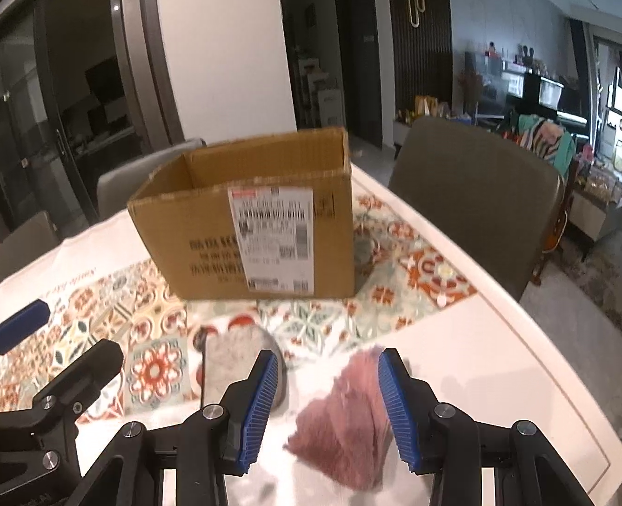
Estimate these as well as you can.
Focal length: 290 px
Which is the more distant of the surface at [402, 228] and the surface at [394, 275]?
The surface at [402, 228].
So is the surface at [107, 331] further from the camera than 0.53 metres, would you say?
Nope.
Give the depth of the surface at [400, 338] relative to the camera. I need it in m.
0.267 metres.
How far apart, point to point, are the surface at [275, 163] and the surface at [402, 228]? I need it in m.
0.205 metres.
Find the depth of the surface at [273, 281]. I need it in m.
0.307 metres.
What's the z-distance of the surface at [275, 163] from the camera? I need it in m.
0.367 metres.
